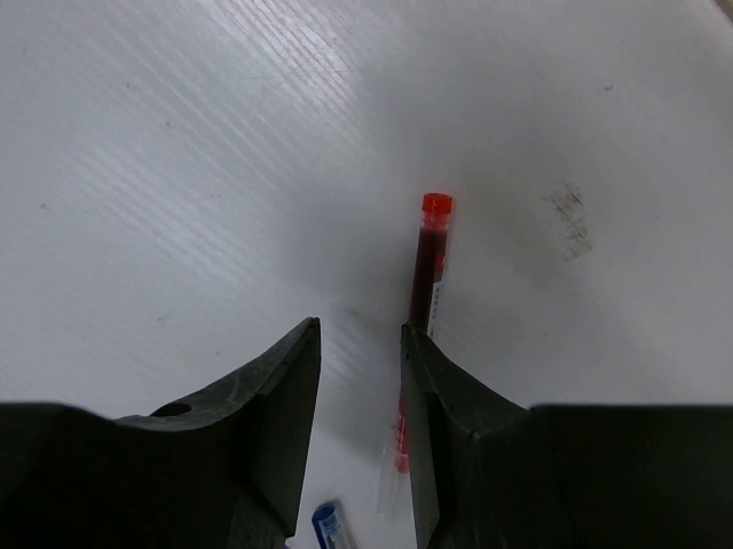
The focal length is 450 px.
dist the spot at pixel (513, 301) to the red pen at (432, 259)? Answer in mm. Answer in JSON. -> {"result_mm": 35}
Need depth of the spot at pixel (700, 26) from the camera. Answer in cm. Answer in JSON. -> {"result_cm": 12.8}
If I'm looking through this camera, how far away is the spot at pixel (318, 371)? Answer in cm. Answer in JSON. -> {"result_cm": 15.8}
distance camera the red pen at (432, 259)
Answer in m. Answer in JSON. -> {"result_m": 0.152}
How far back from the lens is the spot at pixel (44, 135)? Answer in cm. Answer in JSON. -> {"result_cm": 14.4}
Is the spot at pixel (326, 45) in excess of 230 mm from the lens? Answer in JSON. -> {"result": false}
